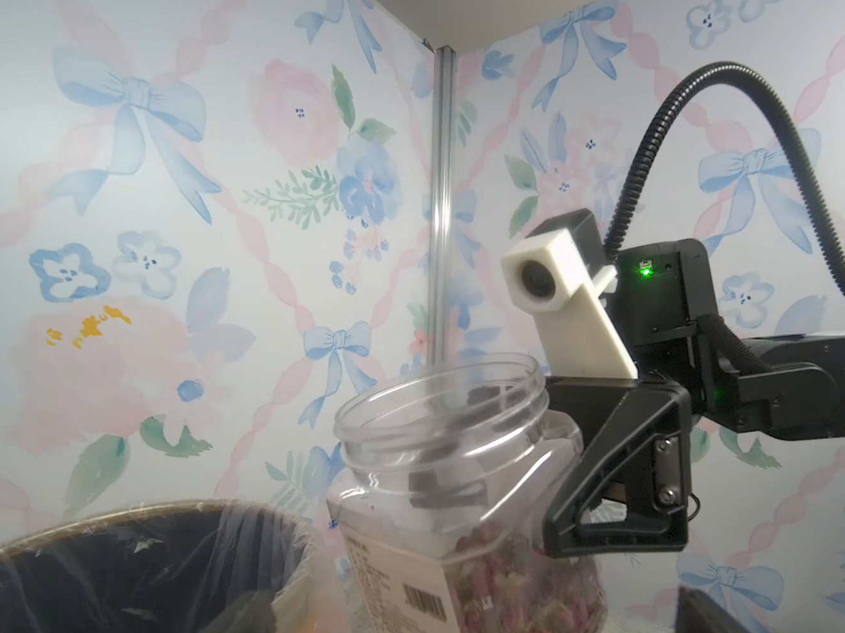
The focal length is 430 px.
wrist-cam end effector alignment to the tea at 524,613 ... Right 1.7 cm / down 5.5 cm.
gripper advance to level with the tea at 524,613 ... 3.7 cm.
